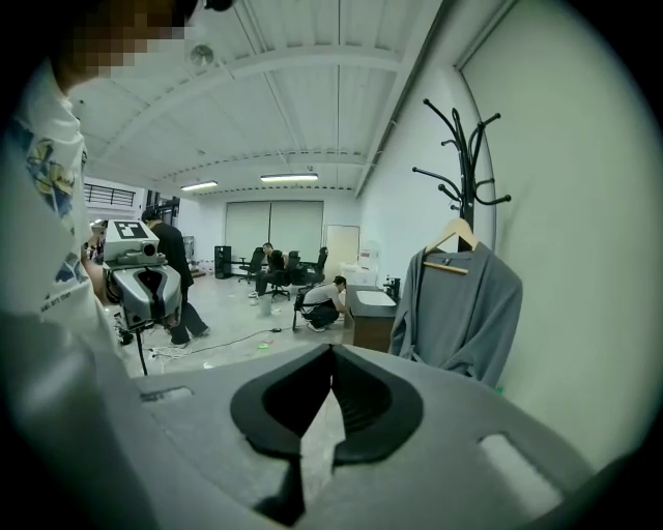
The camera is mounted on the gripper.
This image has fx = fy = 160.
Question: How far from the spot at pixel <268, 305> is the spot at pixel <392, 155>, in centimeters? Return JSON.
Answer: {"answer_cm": 298}

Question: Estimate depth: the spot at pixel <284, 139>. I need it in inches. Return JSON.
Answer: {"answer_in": 86}

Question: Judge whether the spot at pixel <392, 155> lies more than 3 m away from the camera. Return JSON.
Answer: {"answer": false}

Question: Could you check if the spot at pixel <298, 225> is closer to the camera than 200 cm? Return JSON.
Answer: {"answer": false}

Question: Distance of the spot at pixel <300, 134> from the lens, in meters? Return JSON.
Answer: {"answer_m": 2.05}

